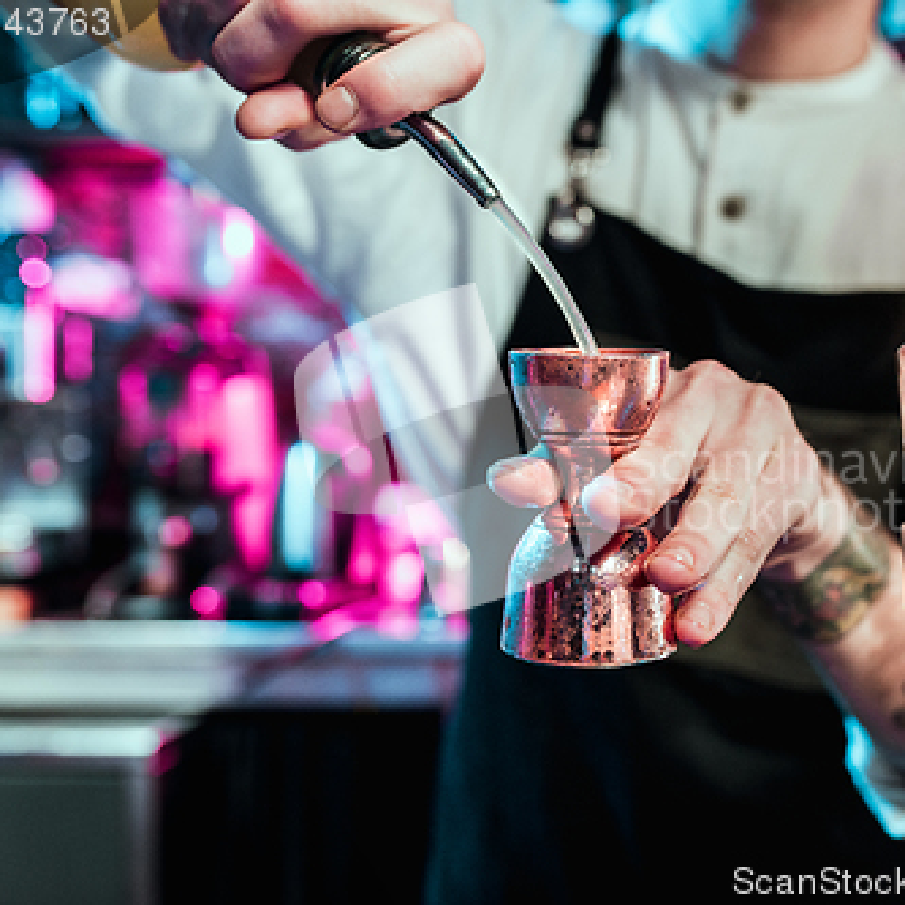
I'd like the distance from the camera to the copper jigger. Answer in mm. 332 mm.
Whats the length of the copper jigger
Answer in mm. 82 mm.
